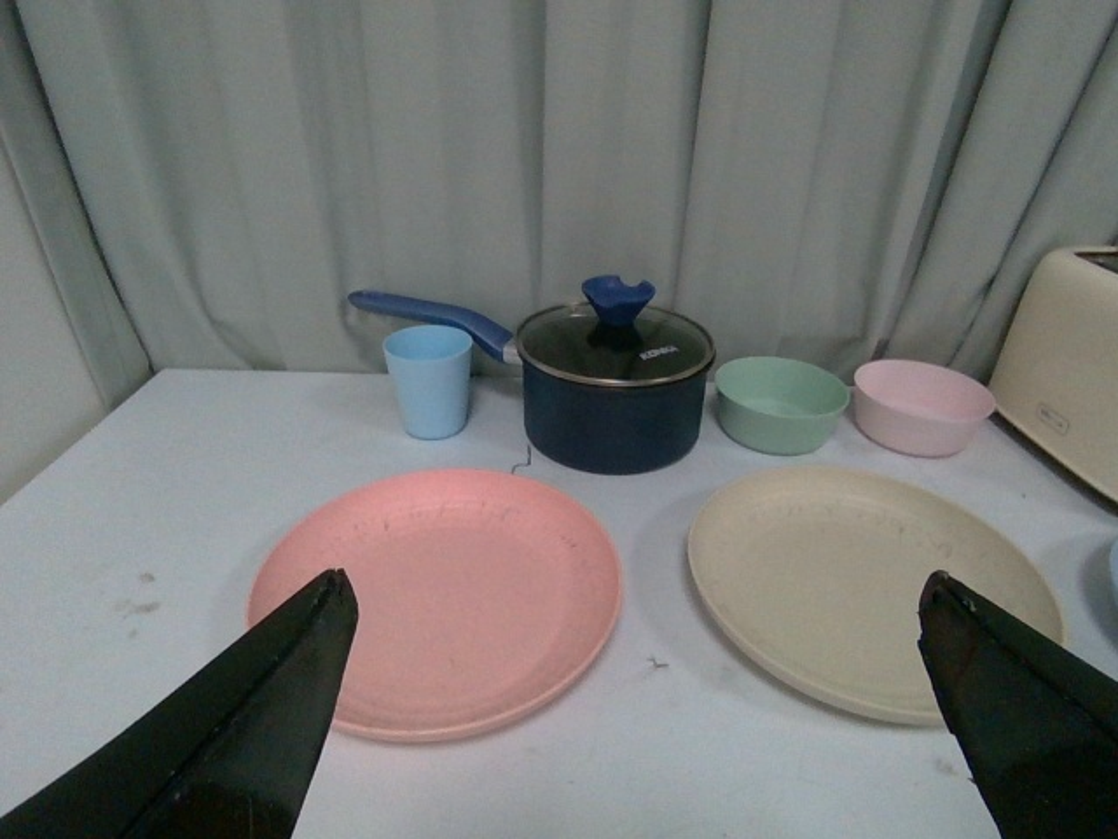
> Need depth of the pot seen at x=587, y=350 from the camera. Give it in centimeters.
57.2
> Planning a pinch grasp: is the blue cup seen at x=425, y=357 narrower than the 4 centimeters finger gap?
No.
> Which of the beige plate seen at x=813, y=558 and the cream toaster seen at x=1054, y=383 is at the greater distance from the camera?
cream toaster
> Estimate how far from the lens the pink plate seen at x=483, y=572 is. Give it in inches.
18.5
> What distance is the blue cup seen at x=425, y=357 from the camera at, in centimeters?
63.5
